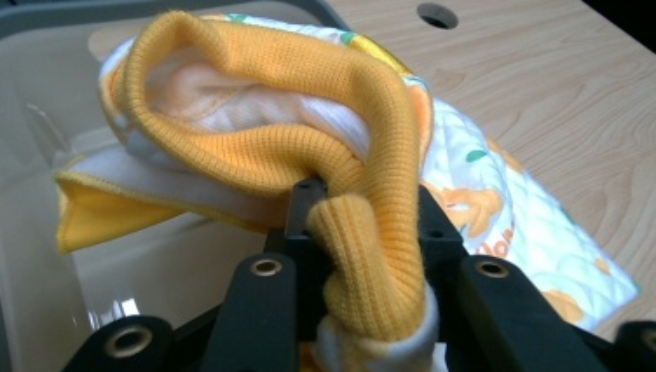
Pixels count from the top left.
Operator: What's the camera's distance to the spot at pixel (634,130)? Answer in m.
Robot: 0.385 m
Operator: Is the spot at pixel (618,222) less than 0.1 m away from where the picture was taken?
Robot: No
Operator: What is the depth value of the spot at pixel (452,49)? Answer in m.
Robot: 0.397 m
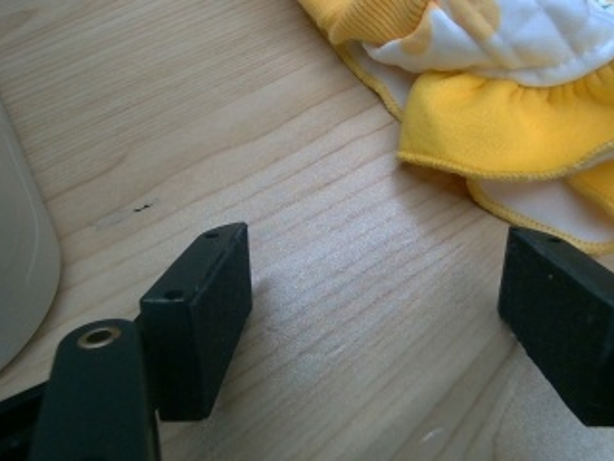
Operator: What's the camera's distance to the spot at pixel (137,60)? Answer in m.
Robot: 0.156 m
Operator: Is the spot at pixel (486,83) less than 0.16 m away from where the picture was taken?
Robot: Yes
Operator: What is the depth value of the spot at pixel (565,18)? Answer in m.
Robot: 0.100 m
